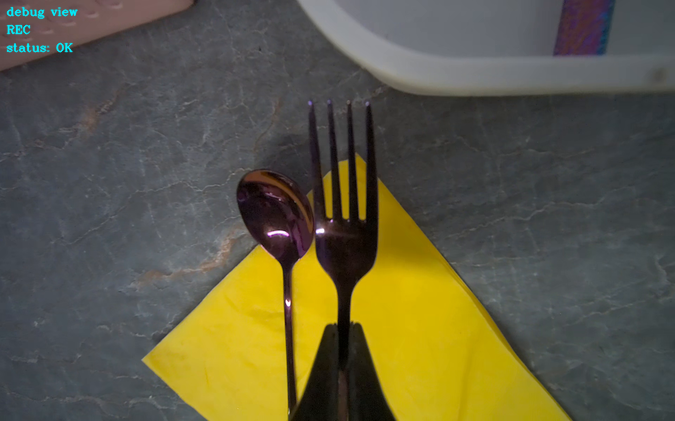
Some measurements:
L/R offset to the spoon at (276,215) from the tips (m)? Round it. left: 0.03
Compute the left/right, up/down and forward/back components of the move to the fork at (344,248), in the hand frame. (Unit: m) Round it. right: 0.00; up: 0.04; forward: 0.01
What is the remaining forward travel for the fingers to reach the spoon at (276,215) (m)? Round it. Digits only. 0.04
